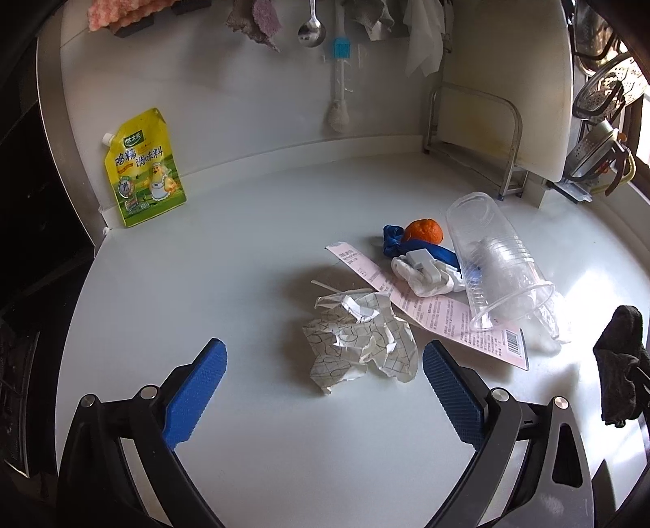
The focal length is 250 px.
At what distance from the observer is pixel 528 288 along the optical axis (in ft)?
0.358

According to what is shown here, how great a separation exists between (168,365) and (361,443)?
158 mm

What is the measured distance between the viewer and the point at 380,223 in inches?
11.22

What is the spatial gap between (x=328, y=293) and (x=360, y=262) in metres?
0.042

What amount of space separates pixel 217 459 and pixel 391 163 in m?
0.481

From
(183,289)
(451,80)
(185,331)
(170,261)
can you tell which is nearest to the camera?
(185,331)

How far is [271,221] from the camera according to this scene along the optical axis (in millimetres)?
299

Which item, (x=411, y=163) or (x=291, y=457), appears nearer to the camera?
(x=291, y=457)

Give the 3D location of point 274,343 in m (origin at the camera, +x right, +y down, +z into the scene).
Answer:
(-0.038, 0.054, 0.181)

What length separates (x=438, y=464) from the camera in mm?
110

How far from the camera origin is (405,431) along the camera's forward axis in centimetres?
12.9

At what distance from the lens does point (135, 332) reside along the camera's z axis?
186 mm

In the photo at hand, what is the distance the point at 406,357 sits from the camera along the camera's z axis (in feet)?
0.512

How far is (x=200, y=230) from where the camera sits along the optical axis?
11.63 inches

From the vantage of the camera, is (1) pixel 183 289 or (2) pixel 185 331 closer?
(2) pixel 185 331

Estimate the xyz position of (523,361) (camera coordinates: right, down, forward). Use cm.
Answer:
(15.5, 7.0, 14.0)

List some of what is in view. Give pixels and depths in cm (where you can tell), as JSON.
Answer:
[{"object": "grey clip", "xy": [423, 272], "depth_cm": 18.6}, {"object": "small orange fruit", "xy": [425, 232], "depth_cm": 23.2}, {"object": "yellow seasoning pouch", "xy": [144, 167], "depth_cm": 29.6}, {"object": "clear plastic cup", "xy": [498, 260]}, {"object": "bench", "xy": [252, 284], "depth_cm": 22.5}, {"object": "pink printed receipt", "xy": [443, 315], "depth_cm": 17.3}]

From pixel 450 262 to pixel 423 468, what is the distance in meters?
0.162
